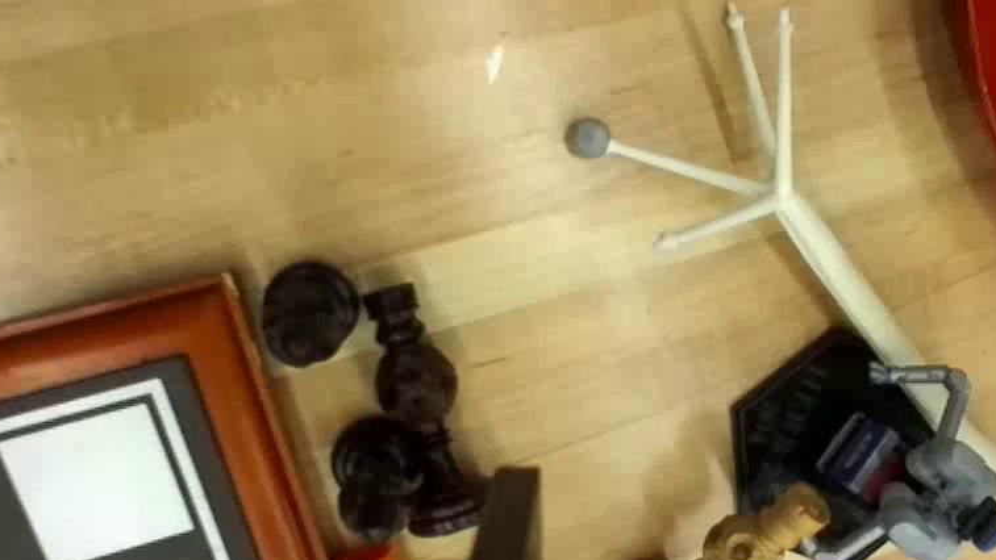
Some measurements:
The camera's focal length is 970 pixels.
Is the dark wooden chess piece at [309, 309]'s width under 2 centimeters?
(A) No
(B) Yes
(A)

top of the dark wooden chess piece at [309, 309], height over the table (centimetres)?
2.4 centimeters

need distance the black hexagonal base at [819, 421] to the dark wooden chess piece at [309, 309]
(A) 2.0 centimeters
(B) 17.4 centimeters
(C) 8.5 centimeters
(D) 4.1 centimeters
(B)

